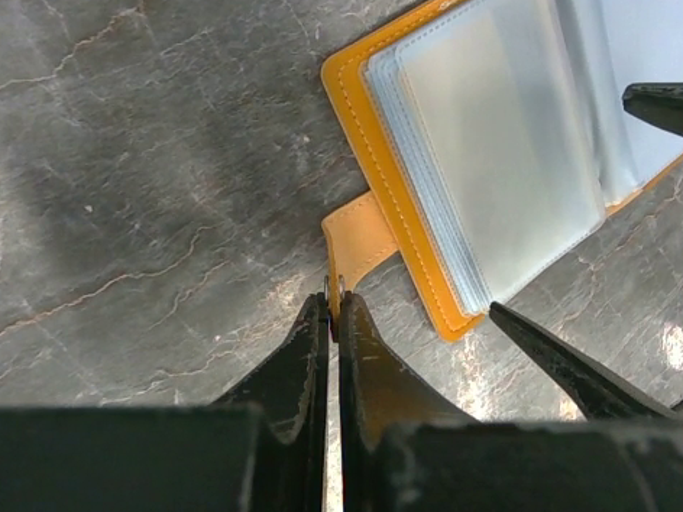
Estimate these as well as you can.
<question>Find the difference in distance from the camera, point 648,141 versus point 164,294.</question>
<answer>Point 648,141 is farther by 57 millimeters.</answer>
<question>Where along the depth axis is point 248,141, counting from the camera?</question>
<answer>I'd estimate 147 millimeters.</answer>
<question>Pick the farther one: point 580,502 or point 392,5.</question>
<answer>That's point 392,5.</answer>
